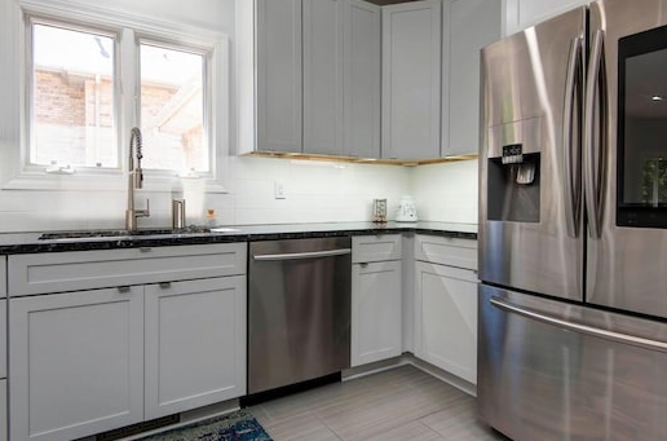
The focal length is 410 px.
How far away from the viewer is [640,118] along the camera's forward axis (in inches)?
55.5

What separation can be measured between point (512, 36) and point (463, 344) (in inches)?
63.4

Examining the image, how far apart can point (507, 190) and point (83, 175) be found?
2.22 meters

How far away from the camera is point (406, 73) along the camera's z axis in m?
2.94

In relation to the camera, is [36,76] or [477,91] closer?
[36,76]

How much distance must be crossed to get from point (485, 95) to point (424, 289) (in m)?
1.23

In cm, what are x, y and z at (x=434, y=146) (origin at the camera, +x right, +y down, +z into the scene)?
(71, -52, 290)

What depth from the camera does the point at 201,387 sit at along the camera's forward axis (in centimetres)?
202

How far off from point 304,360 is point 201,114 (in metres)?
1.68

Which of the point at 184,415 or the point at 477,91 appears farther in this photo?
the point at 477,91

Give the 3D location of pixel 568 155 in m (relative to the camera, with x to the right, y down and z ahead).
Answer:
(0.88, -0.24, 1.58)

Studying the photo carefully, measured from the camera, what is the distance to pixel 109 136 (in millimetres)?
2378

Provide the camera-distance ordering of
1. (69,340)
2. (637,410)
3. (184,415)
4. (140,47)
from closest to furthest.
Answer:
1. (637,410)
2. (69,340)
3. (184,415)
4. (140,47)

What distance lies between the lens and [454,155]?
111 inches

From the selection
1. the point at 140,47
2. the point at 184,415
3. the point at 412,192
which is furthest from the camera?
the point at 412,192

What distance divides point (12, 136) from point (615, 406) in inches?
115

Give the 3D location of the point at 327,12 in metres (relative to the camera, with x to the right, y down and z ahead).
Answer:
(-0.04, -1.38, 2.70)

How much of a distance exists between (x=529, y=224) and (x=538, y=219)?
0.16ft

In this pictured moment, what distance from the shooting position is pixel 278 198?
2.90 m

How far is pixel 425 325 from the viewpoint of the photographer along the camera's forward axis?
2.63 meters

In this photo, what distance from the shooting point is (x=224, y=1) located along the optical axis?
104 inches

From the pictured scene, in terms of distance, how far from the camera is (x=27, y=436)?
1628mm

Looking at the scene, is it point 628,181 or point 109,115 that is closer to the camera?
point 628,181
